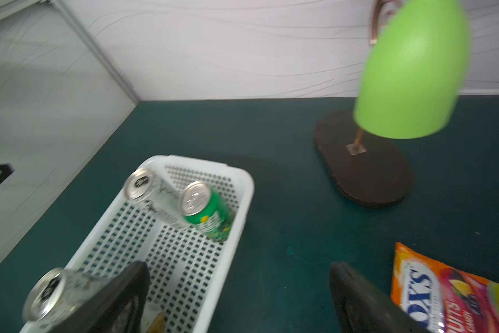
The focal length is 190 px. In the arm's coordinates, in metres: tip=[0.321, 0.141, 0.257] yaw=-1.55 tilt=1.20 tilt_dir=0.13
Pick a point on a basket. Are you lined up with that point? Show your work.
Basket: pixel (189, 262)
Spot straight below the gripper: (283, 321)
Offset right in the picture ≈ -0.164 m
Offset up in the picture ≈ 0.086 m
Picture right, in the arm's axes = (cos(yaw), sin(yaw)) = (cos(-1.55), sin(-1.55)) = (0.021, -1.000)
Picture up, in the arm's axes = (-sin(yaw), cos(yaw)) = (1.000, 0.021)
Move = offset right × picture right + offset up × picture up = -0.164 × (0.021, -1.000) + 0.086 × (1.000, 0.021) = (0.083, 0.166) m
New position = tip + move = (0.321, 0.141) + (0.083, 0.166) = (0.404, 0.307) m
Length of the move = √(0.083² + 0.166²) = 0.186 m
Lined up (within 0.02 m)? 0.186 ≥ 0.02, so no
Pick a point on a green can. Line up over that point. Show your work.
Green can: pixel (205, 209)
Spot straight below the gripper: (283, 321)
Offset right in the picture ≈ -0.089 m
Offset up in the picture ≈ 0.125 m
Picture right, in the arm's axes = (cos(yaw), sin(yaw)) = (cos(-1.55), sin(-1.55)) = (0.021, -1.000)
Picture up, in the arm's axes = (-sin(yaw), cos(yaw)) = (1.000, 0.021)
Move = offset right × picture right + offset up × picture up = -0.089 × (0.021, -1.000) + 0.125 × (1.000, 0.021) = (0.123, 0.092) m
New position = tip + move = (0.321, 0.141) + (0.123, 0.092) = (0.444, 0.233) m
Length of the move = √(0.123² + 0.092²) = 0.154 m
Already lined up (within 0.02 m)? 0.154 ≥ 0.02, so no
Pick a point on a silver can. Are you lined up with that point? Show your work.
Silver can: pixel (65, 288)
Spot straight below the gripper: (283, 321)
Offset right in the picture ≈ -0.263 m
Offset up in the picture ≈ 0.025 m
Picture right, in the arm's axes = (cos(yaw), sin(yaw)) = (cos(-1.55), sin(-1.55)) = (0.021, -1.000)
Picture up, in the arm's axes = (-sin(yaw), cos(yaw)) = (1.000, 0.021)
Move = offset right × picture right + offset up × picture up = -0.263 × (0.021, -1.000) + 0.025 × (1.000, 0.021) = (0.019, 0.264) m
New position = tip + move = (0.321, 0.141) + (0.019, 0.264) = (0.340, 0.405) m
Length of the move = √(0.019² + 0.264²) = 0.265 m
Lined up (within 0.02 m)? 0.265 ≥ 0.02, so no
